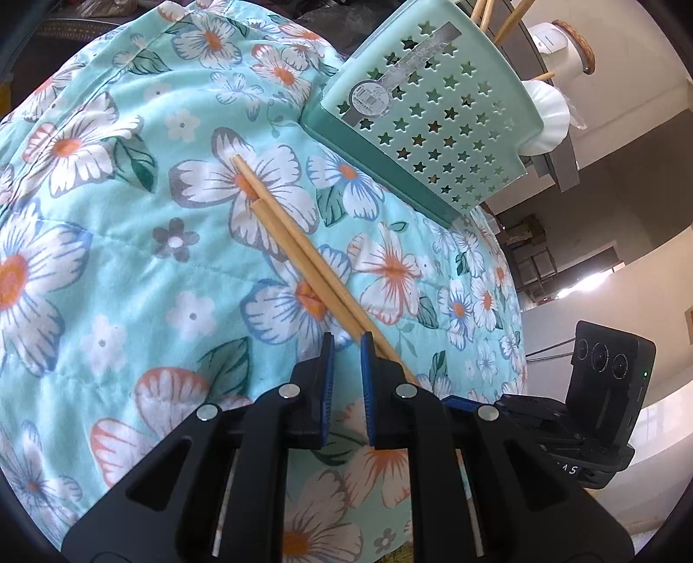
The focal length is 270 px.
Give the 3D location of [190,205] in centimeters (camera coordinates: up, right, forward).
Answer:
(2.8, -6.3, 9.0)

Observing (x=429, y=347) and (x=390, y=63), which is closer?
(x=390, y=63)

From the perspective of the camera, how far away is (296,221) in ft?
0.416

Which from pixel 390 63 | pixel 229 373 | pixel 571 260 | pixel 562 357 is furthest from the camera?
pixel 571 260

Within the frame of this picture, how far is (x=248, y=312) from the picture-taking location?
97 millimetres

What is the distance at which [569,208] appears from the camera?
3158 mm

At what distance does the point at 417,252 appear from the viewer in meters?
0.198

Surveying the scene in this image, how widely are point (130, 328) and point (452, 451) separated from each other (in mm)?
99

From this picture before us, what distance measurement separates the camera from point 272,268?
111 millimetres

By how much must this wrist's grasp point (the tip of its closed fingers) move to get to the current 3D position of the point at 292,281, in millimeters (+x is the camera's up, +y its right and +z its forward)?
(32, -25, -14)

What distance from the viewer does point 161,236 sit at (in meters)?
0.079

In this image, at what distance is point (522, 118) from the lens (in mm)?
142

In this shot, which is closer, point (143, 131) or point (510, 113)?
point (143, 131)

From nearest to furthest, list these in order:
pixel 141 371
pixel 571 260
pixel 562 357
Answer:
pixel 141 371
pixel 562 357
pixel 571 260

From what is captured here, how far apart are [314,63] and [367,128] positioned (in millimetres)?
115

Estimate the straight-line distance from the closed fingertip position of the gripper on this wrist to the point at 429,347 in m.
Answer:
0.073

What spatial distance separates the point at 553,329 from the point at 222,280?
8.630 ft

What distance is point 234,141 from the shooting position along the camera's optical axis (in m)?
0.115

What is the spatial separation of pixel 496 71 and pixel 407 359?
20.0cm

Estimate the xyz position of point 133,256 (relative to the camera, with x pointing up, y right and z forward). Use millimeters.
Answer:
(6, -74, 69)

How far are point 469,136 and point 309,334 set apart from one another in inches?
6.97

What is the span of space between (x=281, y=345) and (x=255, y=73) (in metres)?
0.180

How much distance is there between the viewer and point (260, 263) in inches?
4.21

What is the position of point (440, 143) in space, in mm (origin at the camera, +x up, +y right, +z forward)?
(99, 69, 173)

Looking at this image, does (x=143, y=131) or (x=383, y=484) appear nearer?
(x=143, y=131)

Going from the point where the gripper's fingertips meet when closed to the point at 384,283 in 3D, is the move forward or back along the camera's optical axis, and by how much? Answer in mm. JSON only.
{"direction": "forward", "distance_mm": 30}

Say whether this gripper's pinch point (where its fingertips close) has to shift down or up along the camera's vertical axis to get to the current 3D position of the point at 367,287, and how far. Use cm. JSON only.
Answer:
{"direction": "up", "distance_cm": 2.8}
